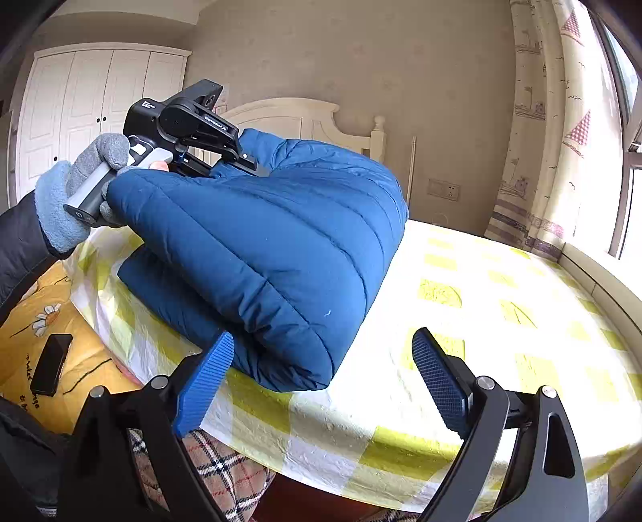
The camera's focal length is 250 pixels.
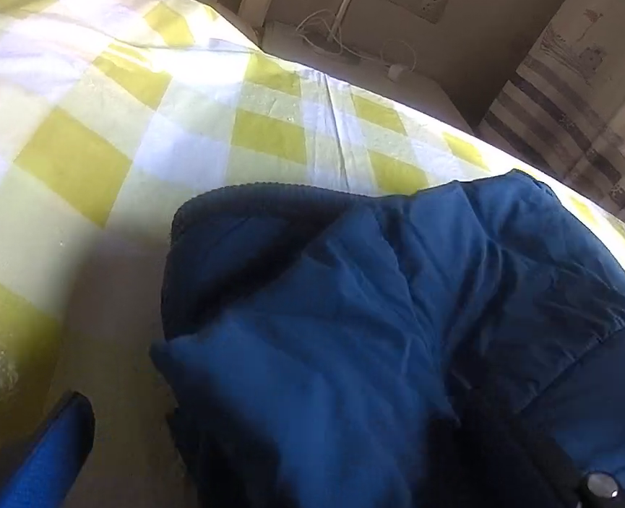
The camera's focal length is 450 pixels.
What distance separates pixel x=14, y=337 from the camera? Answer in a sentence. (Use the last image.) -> Its depth is about 13.6 cm.
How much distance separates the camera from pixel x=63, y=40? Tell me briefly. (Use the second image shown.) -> Looks like 23.2 cm.
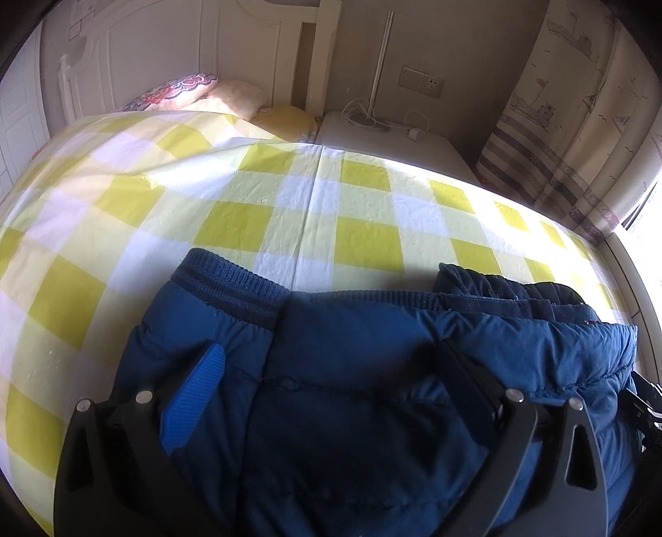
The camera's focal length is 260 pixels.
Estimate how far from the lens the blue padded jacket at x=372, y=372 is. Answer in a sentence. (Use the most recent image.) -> The camera is 10.6 cm from the blue padded jacket at x=372, y=372.
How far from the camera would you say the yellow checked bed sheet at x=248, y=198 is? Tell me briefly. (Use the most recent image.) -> 22.2 cm.
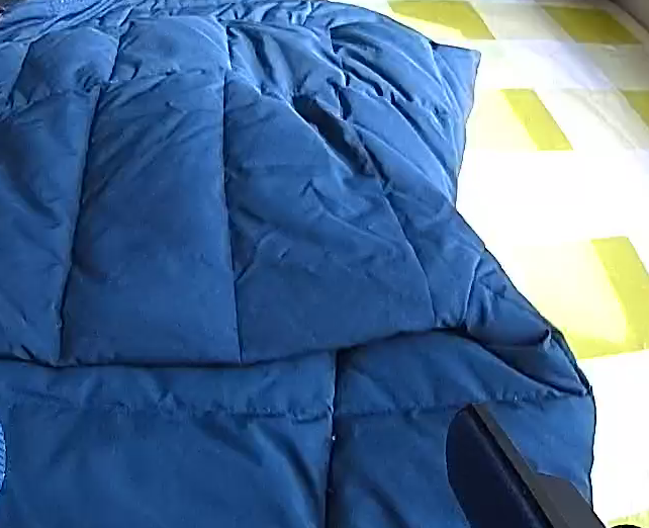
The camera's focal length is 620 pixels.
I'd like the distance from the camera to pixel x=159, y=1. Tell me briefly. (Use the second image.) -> About 35.4 cm from the camera.
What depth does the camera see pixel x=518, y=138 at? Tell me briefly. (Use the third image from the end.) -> Somewhere near 95.4 cm.
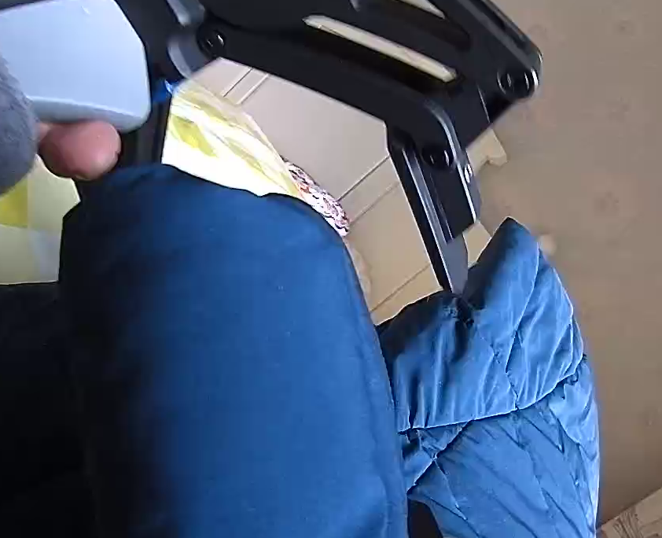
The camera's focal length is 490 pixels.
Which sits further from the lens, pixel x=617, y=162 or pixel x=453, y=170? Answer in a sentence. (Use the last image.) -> Pixel x=617, y=162, it's more distant.
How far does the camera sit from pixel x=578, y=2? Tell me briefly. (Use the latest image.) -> Around 128.8 cm.
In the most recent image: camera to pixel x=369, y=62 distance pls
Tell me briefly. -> Approximately 12.2 cm.
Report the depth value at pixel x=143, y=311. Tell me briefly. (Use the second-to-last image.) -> Approximately 17.6 cm.
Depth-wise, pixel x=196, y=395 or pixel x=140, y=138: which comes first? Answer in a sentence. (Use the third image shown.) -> I'd say pixel x=196, y=395.
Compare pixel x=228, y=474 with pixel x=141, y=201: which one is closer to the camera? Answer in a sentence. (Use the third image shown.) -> Pixel x=228, y=474 is nearer.
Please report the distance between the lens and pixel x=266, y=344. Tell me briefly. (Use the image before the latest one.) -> About 16.8 cm from the camera.
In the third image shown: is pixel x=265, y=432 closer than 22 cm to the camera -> Yes
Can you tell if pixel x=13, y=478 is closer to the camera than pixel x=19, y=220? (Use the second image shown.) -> Yes
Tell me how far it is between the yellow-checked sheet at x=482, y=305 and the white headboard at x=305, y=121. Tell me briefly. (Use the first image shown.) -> Straight line: 143.7 cm.
